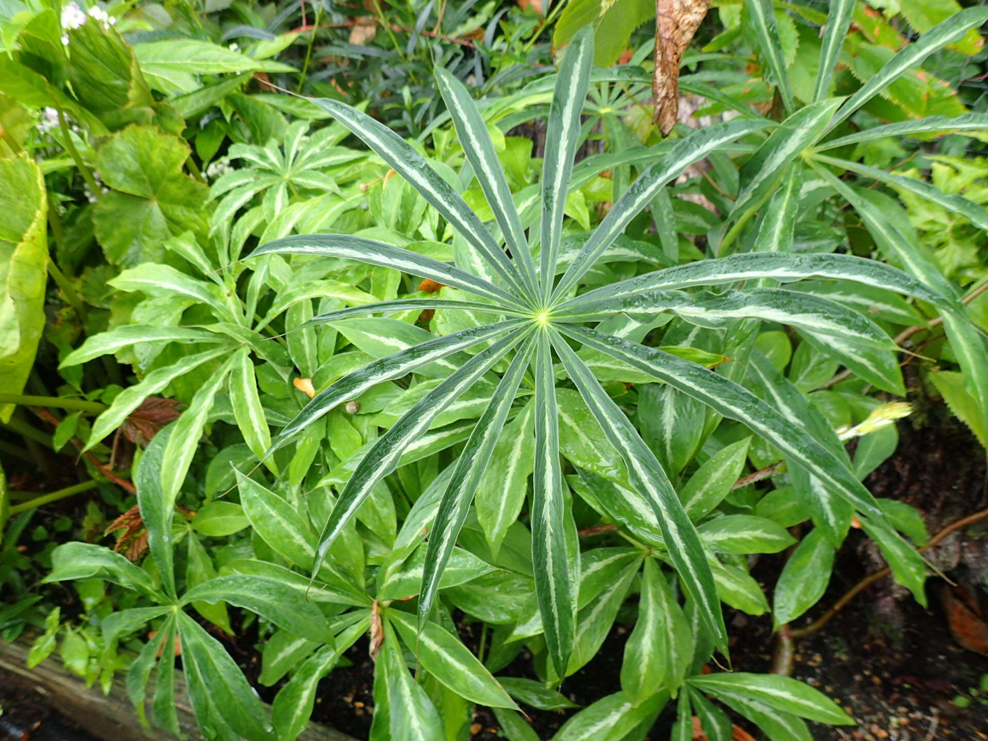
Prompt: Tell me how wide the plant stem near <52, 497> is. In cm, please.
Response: About 0.8 centimeters.

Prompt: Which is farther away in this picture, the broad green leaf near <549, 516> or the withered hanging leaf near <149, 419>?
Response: The withered hanging leaf.

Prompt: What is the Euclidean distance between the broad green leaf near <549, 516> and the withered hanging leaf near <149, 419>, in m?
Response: About 0.349 meters.

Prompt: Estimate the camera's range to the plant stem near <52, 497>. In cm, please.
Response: About 59.7 centimeters.

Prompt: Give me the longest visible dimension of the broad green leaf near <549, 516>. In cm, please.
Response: About 16.2 centimeters.

